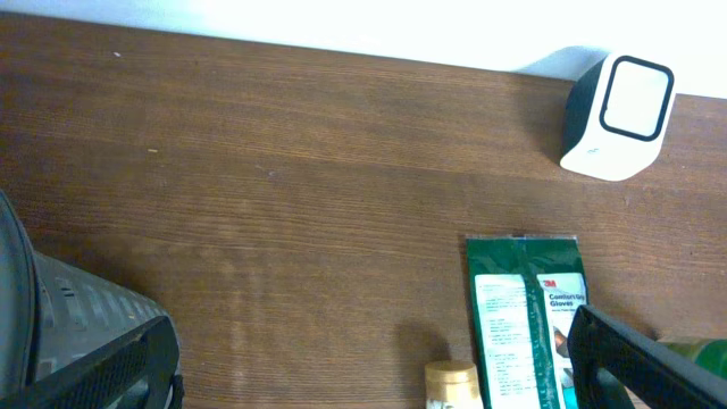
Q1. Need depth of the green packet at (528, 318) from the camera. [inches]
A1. approx. 15.1 inches

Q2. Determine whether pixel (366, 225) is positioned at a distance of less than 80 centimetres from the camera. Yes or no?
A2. yes

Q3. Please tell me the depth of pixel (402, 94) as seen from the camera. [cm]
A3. approx. 45.4 centimetres

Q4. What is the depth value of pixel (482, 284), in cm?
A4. approx. 39.3 centimetres

